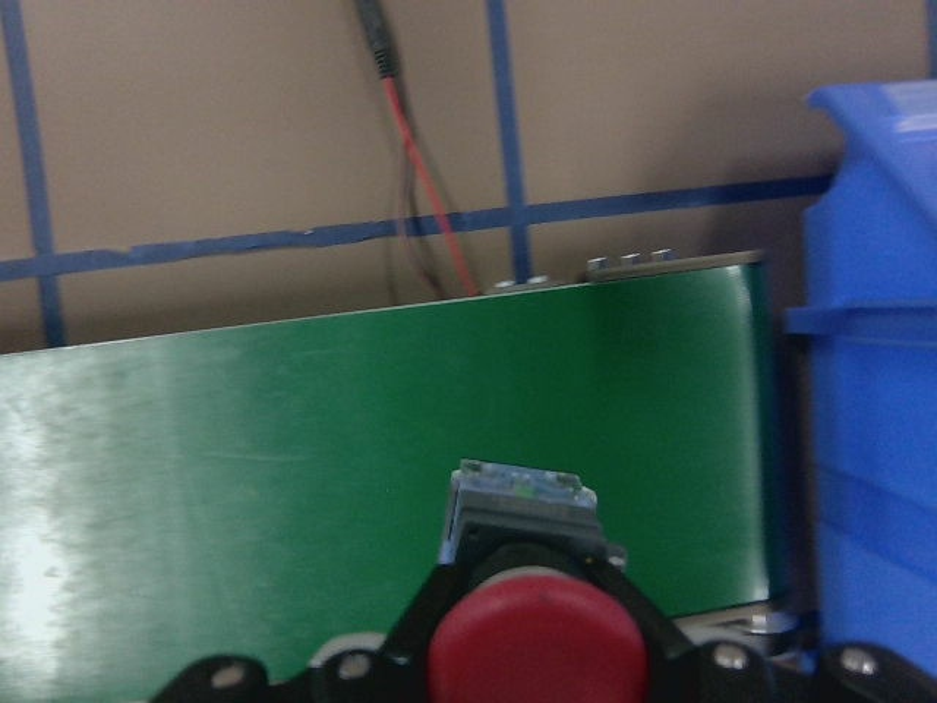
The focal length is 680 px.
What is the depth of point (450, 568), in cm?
14.4
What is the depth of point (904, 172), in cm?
27.0
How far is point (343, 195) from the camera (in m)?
0.346
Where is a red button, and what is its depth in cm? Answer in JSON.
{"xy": [529, 637], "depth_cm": 11.5}
